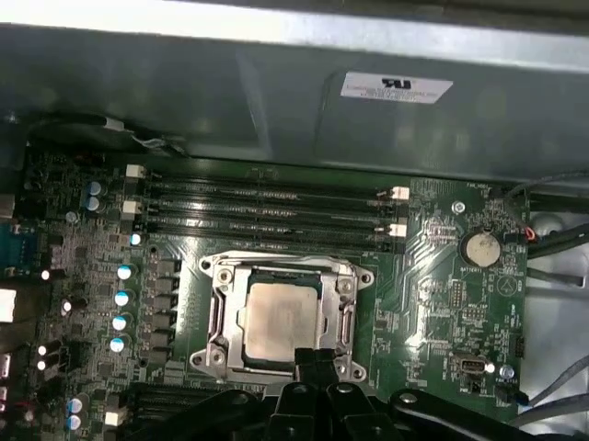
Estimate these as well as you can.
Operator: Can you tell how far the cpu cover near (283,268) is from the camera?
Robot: It's 0.208 m away.
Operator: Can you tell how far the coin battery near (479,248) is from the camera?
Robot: It's 0.210 m away.
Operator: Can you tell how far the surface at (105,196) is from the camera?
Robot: It's 0.215 m away.
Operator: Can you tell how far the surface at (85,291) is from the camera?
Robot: It's 0.213 m away.
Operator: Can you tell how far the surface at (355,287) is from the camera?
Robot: It's 0.210 m away.
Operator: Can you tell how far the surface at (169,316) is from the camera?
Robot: It's 0.207 m away.
